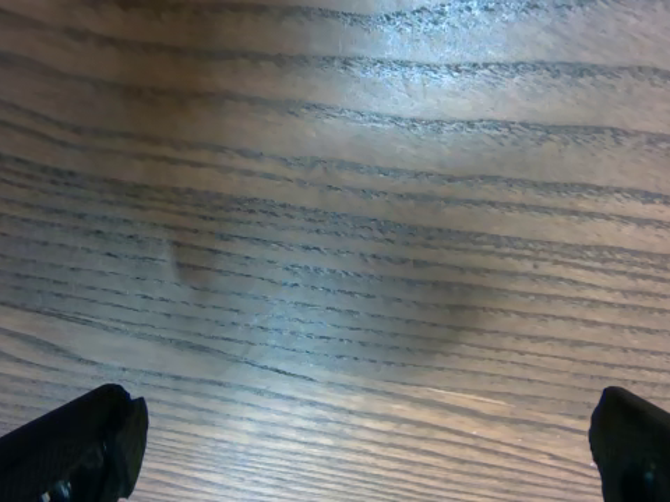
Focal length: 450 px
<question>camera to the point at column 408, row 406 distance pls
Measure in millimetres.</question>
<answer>Somewhere near 145 mm.</answer>
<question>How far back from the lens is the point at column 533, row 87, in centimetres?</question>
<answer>Depth: 10.2 cm.</answer>
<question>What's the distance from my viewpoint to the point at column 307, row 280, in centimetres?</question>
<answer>The depth is 12.0 cm.</answer>
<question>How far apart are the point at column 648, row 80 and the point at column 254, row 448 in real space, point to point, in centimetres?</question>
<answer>Roughly 15.1 cm.</answer>
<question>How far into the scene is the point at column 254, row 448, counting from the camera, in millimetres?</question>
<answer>Approximately 148 mm.</answer>
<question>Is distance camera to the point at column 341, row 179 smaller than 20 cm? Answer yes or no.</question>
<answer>yes</answer>
